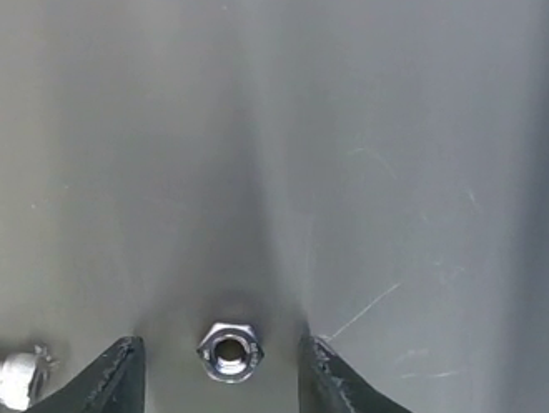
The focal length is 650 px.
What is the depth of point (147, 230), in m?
0.144
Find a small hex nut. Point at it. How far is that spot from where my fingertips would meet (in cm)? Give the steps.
Where the fingertips would meet: pixel (218, 353), depth ≈ 14.9 cm
Small hex nut: pixel (230, 347), depth ≈ 15.0 cm
Ahead = object depth - fingertip depth = 15.0 - 14.9 = 0.1 cm
Right of the fingertips ≈ 0.3 cm
Down from the fingertips ≈ -0.1 cm
Distance = sqrt(ahead^2 + right^2 + down^2) = sqrt(0.1^2 + 0.3^2 + (-0.1)^2) = 0.3 cm
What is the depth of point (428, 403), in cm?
15.4
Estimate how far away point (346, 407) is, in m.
0.100
